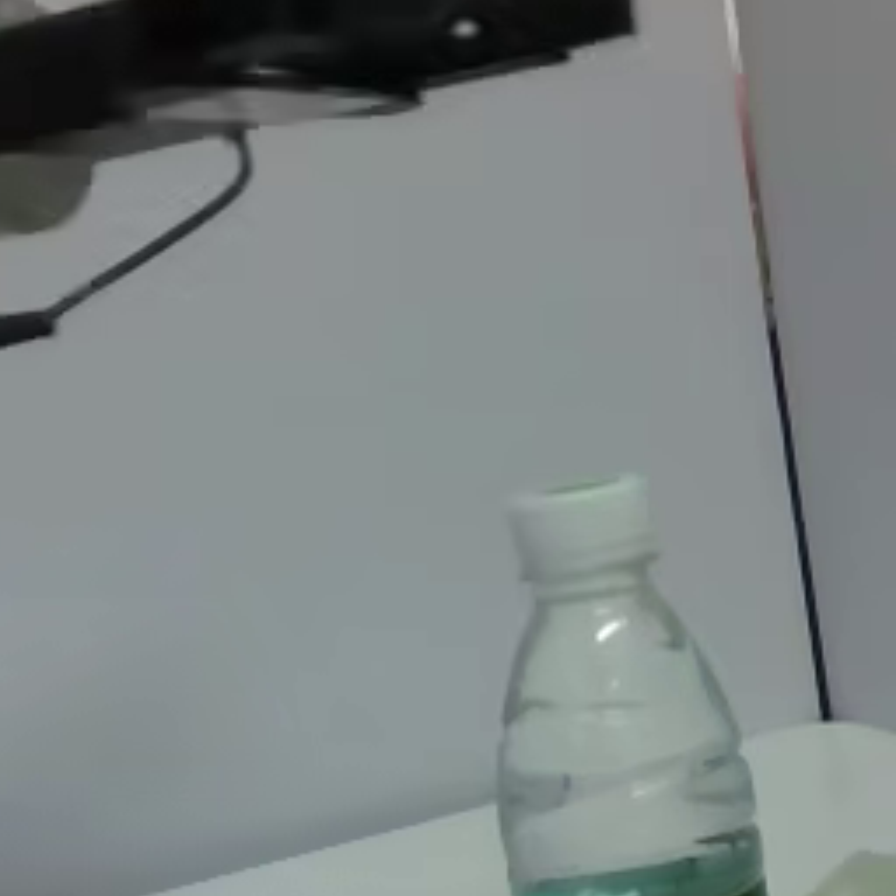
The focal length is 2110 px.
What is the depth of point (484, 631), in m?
0.940
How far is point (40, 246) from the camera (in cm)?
85.8
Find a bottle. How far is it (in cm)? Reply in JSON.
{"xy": [624, 785], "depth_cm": 47.8}
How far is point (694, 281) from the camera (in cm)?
94.5
